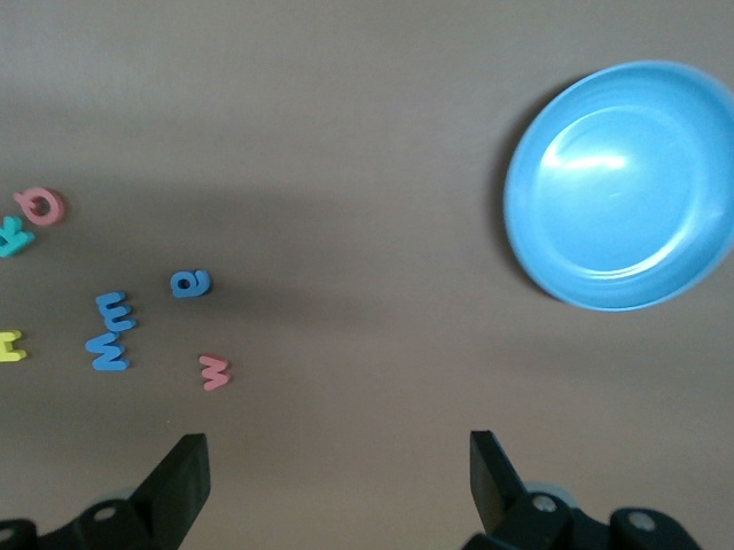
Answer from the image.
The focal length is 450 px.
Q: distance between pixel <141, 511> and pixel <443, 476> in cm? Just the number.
39
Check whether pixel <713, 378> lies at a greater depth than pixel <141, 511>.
yes
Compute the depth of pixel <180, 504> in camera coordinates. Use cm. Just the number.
13
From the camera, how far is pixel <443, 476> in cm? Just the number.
45
